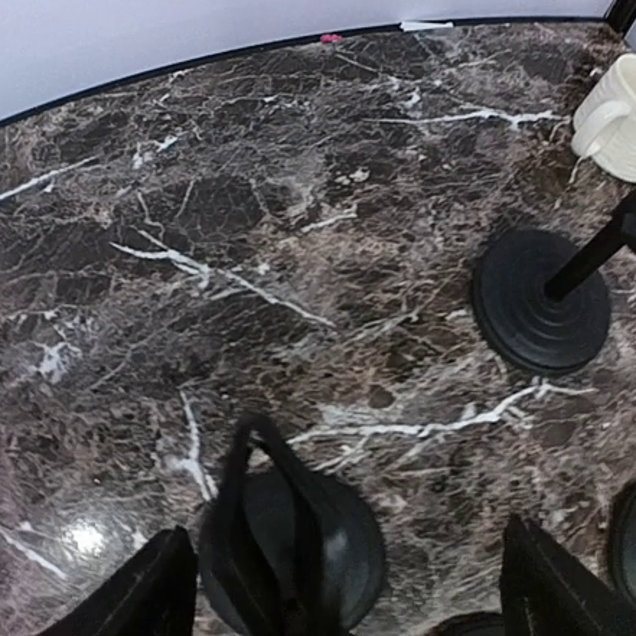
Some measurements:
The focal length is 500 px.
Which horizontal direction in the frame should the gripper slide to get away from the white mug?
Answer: left
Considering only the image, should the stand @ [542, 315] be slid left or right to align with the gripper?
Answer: left
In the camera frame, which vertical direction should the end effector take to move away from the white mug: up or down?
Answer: down
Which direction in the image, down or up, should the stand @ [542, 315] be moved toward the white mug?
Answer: up
